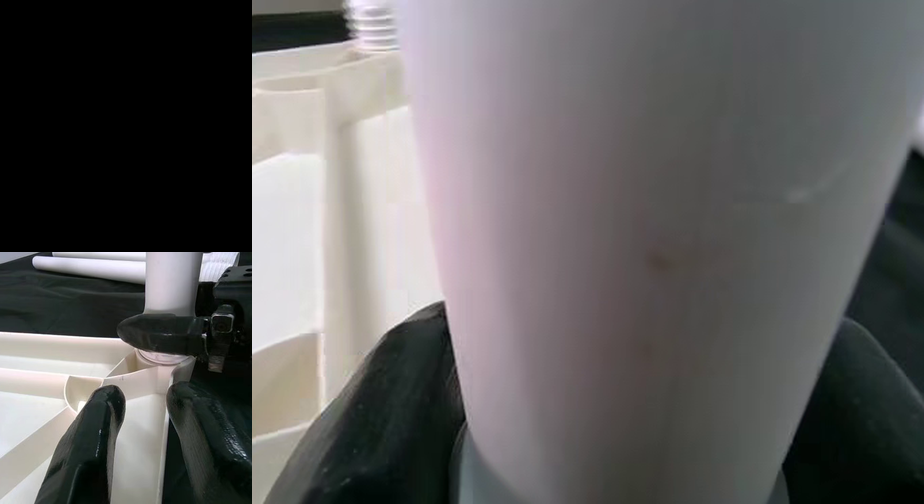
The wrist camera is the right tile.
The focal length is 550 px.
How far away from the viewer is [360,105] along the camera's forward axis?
277mm

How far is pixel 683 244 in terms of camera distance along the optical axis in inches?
2.03

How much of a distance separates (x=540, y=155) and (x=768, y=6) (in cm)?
2.2

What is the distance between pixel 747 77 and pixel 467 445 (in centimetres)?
4.9

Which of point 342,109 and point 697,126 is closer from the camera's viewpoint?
point 697,126

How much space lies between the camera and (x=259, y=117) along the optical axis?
9.98 inches

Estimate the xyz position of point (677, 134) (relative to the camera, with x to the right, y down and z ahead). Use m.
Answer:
(0.007, -0.010, 0.047)

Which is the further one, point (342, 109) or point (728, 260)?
point (342, 109)

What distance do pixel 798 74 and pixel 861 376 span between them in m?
0.036

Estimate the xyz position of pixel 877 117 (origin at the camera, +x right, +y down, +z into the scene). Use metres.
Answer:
(0.025, -0.012, 0.049)

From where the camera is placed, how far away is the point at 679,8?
43mm

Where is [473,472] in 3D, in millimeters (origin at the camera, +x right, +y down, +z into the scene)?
(-13, 25, 61)

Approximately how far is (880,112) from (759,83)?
0.041ft

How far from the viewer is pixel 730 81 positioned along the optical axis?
4.5 centimetres

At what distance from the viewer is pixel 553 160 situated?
0.160 feet

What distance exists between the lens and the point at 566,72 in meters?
0.045

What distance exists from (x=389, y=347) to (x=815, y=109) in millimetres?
53

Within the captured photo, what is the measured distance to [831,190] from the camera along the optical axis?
0.167ft

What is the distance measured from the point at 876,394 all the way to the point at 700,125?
0.124ft

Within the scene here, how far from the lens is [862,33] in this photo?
45mm
